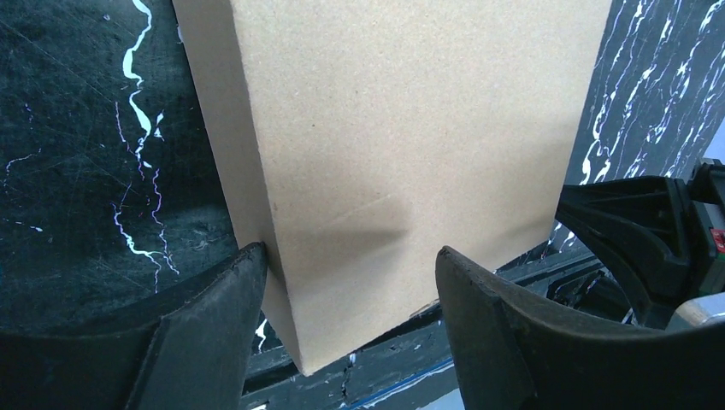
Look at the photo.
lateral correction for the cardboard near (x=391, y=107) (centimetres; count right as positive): 1.4
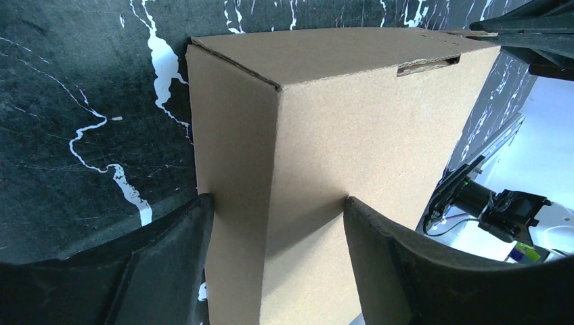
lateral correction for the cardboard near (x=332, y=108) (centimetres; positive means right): 2.0
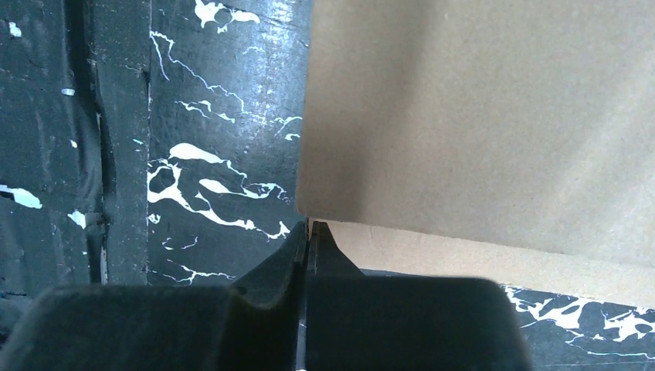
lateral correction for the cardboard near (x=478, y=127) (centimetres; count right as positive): 7.1
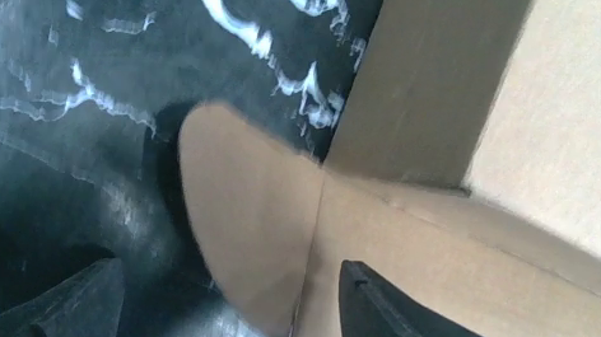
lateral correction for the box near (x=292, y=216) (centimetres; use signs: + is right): 2.0
